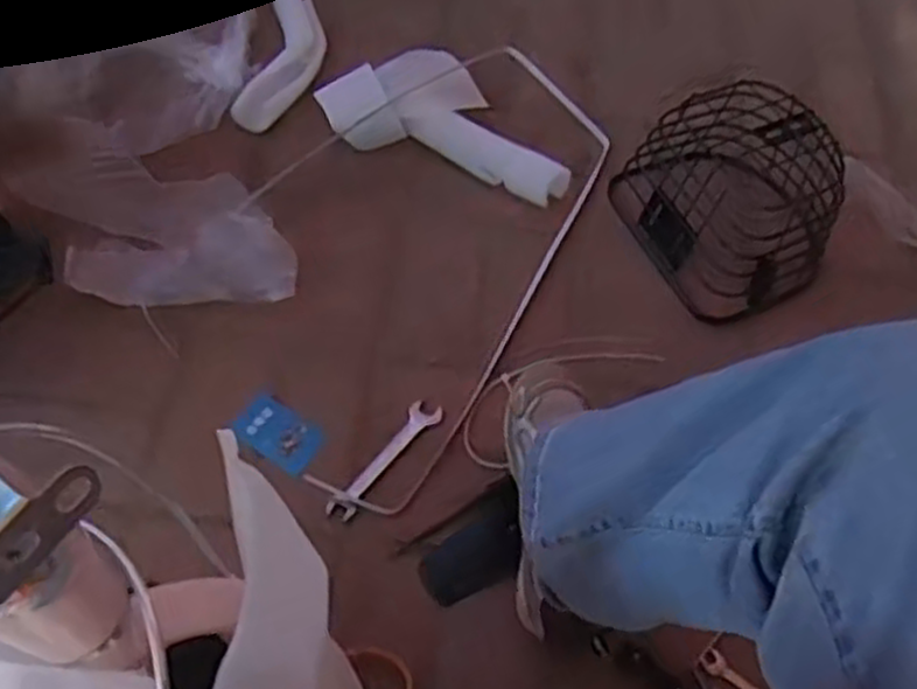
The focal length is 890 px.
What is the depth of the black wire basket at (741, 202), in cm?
100.4
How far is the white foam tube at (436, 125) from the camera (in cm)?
110.2
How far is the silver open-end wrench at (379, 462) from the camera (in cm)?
87.3
